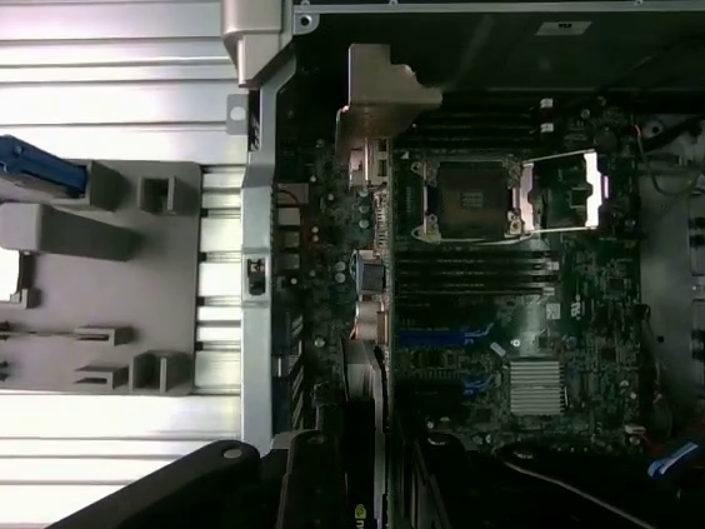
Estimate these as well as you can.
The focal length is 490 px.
Operator: Of the spot at x=13, y=368 and the spot at x=246, y=50, which has the smaller depth?
Robot: The spot at x=246, y=50.
Operator: Estimate how far from the lens the spot at x=701, y=116 is. Report lengths in metres.
Robot: 0.434 m.
Operator: Tell me if the spot at x=86, y=185 is beyond 0.9 m from the camera. (yes/no)
Robot: No.
Operator: What's the depth of the spot at x=536, y=55 in this frame (metres)?
Robot: 0.355 m.
Operator: Measure the straight-line distance from the spot at x=13, y=368 to the spot at x=86, y=185. Report lengths in metres.
Robot: 0.179 m.
Operator: please estimate depth for the spot at x=548, y=250
Report lengths in metres.
Robot: 0.418 m.
Operator: Give me the range from the camera to the spot at x=83, y=384. Report lengths in metres.
Robot: 0.402 m.
